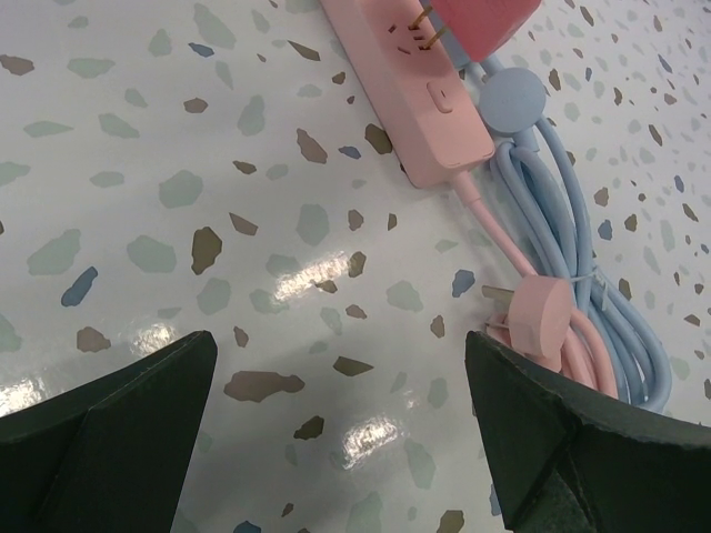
| the spot at (300, 18) camera depth (cm) | 23.6 |
| sensor-to-spot at (117, 273) distance (cm) | 16.1 |
| lens-to-spot at (562, 113) distance (cm) | 31.4 |
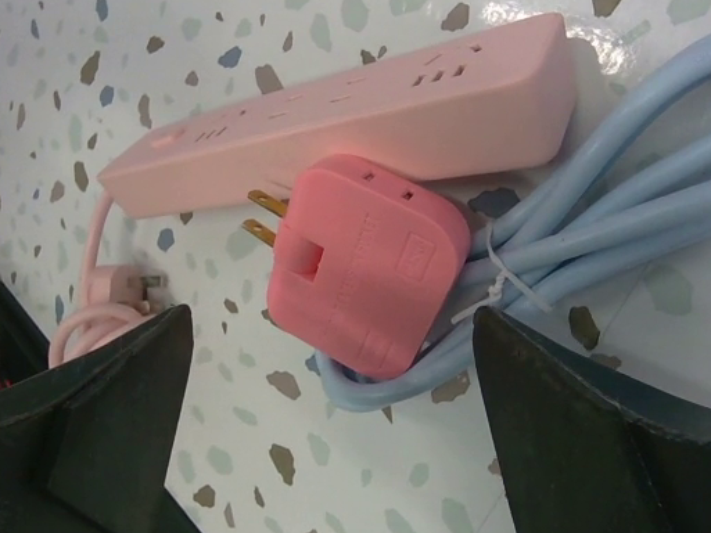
| the spot at (685, 18) camera depth (cm) | 15.0 |
| sensor-to-spot at (559, 40) distance (cm) | 14.5 |
| lens-to-spot at (383, 197) distance (cm) | 15.4 |
